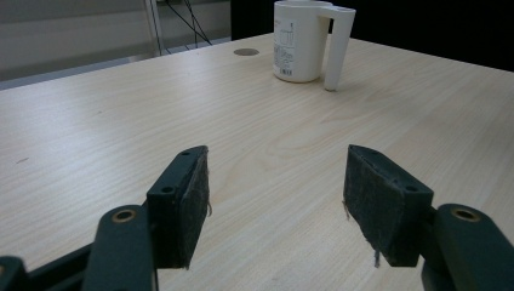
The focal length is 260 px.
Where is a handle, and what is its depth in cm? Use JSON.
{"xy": [341, 15], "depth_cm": 29.3}
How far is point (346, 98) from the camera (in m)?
0.34
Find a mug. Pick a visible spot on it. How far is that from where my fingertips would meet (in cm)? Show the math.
Where the fingertips would meet: pixel (279, 163), depth ≈ 11.4 cm
Mug: pixel (302, 16), depth ≈ 31.8 cm
Forward = object depth − fingertip depth = 31.8 − 11.4 = 20.4 cm
Right of the fingertips ≈ 4.5 cm
Down from the fingertips ≈ -16.5 cm
Straight-line distance = √(forward² + right² + down²) = √(20.4² + 4.5² + (-16.5)²) = 26.6 cm
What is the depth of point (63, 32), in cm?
117.1
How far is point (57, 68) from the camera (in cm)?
121.9
